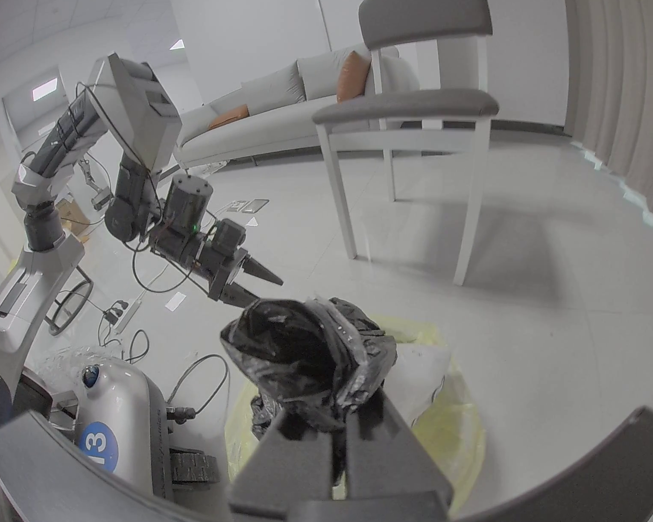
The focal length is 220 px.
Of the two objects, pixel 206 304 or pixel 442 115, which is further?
pixel 206 304

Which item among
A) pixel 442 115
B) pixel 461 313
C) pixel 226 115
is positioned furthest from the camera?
pixel 226 115

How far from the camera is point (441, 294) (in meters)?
0.527

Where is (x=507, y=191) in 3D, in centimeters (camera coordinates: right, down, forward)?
(78.5, -29.0, 75.2)

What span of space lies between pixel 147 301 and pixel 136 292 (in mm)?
156

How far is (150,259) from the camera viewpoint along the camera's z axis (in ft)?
3.525

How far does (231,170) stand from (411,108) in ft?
6.934

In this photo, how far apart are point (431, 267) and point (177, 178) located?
0.620m

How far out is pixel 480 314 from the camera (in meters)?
0.453

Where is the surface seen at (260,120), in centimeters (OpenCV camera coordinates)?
(-52.9, -108.6, 148.7)

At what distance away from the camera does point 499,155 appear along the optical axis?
100.9 centimetres

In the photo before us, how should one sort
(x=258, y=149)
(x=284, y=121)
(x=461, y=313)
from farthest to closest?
1. (x=258, y=149)
2. (x=284, y=121)
3. (x=461, y=313)

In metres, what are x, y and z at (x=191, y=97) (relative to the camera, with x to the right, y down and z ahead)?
(-2.057, -2.374, 2.459)

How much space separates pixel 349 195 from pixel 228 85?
2.362 metres

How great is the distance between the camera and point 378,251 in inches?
27.78

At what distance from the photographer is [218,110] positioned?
2.137m

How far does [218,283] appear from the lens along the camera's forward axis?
265mm

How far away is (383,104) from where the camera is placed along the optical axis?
1.075 feet

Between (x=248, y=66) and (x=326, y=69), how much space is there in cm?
108.9

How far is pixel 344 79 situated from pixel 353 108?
2.936 ft

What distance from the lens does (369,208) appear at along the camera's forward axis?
2.957ft

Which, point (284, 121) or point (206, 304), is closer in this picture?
point (206, 304)

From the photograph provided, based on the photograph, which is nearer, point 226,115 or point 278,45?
point 278,45
